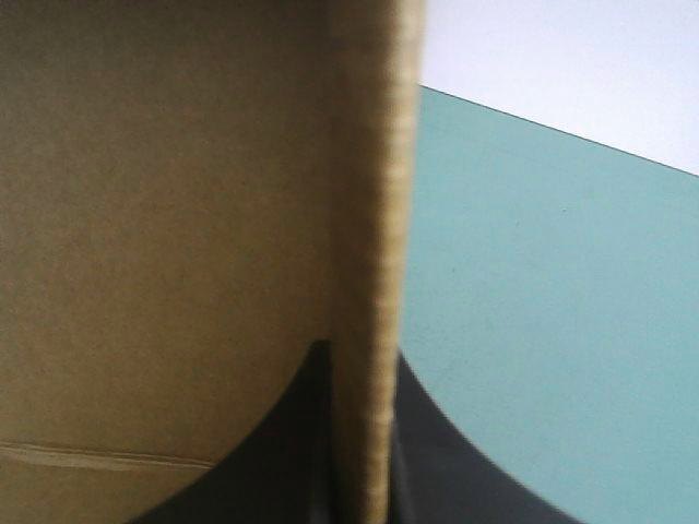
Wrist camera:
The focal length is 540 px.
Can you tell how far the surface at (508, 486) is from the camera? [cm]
About 6.9 cm.
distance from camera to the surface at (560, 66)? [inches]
About 22.5 in.
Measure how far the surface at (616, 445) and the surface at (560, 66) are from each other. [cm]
About 37.3 cm.
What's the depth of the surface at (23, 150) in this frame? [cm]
About 16.4 cm.
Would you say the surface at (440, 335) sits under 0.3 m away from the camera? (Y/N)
N.
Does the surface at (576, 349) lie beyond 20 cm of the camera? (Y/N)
Y.
